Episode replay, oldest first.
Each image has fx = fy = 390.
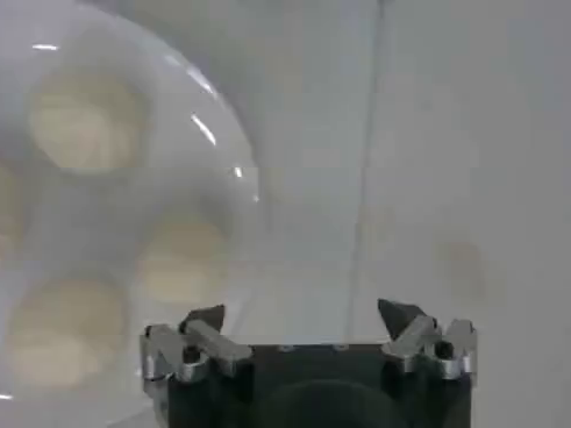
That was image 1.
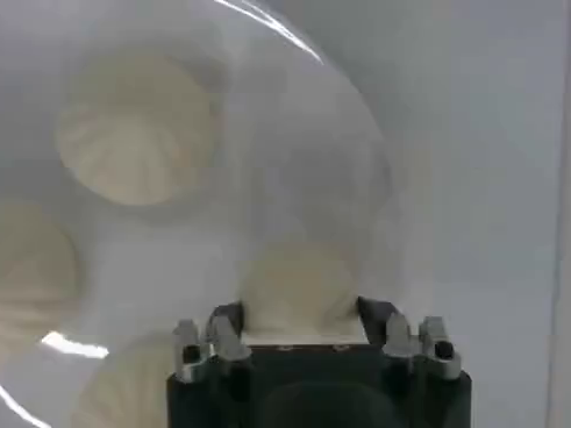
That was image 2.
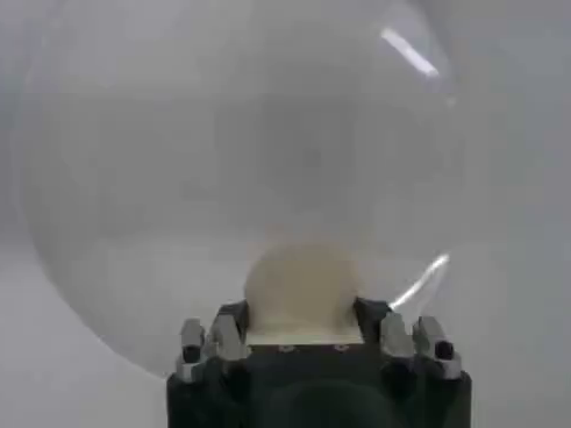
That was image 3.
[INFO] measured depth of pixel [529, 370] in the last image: 38.5 centimeters
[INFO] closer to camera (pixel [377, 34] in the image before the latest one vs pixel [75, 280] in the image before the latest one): pixel [75, 280] in the image before the latest one
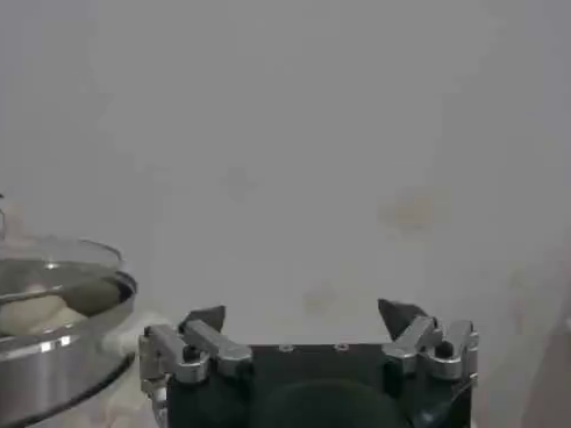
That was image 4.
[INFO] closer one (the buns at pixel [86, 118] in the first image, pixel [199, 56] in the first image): the buns at pixel [86, 118] in the first image
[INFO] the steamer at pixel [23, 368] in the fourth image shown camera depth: 30.1 centimeters
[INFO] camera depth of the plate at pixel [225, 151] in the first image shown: 37.4 centimeters
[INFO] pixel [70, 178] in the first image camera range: 30.4 centimeters
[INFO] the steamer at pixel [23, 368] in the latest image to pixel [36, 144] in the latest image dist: 57.7 centimeters
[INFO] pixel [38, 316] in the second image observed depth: 20.8 centimeters
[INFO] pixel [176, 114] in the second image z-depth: 22.5 centimeters
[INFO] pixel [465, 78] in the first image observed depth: 42.9 centimeters
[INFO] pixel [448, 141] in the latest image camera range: 70.9 centimeters
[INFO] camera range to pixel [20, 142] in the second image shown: 21.0 centimeters
